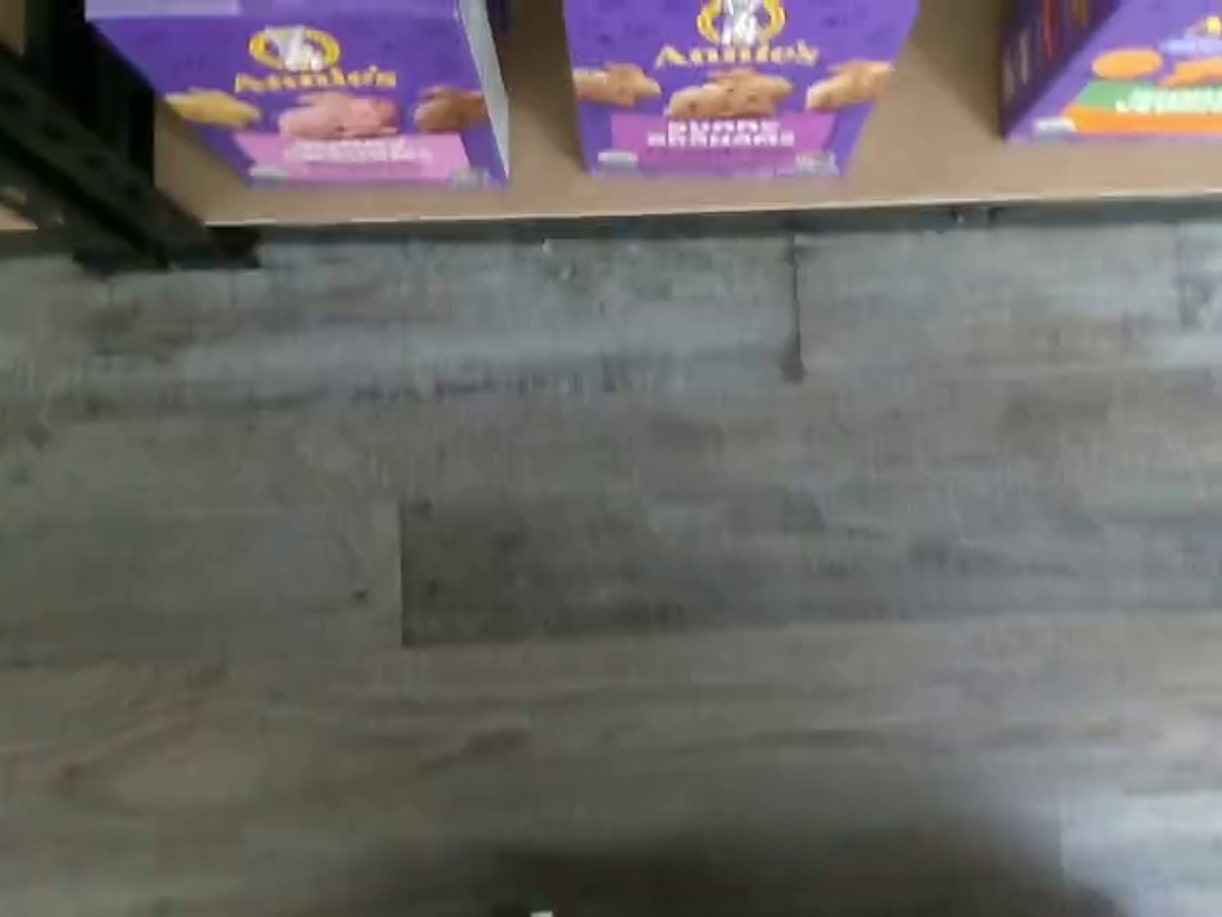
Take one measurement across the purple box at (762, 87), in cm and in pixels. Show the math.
True size: about 13.6 cm
Opposite edges: (575, 87), (884, 87)
Apparent size = 884 - 575 = 309 px
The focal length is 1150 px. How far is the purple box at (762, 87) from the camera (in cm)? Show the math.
Distance from the camera = focal length * true size / apparent size = 1150 * 13.6 / 309 = 50.6 cm
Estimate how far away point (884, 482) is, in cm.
66.9
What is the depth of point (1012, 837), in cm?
64.4
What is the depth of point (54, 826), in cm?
65.5
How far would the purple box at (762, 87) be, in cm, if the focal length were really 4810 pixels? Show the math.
Distance from the camera = focal length * true size / apparent size = 4810 * 13.6 / 309 = 211.7 cm
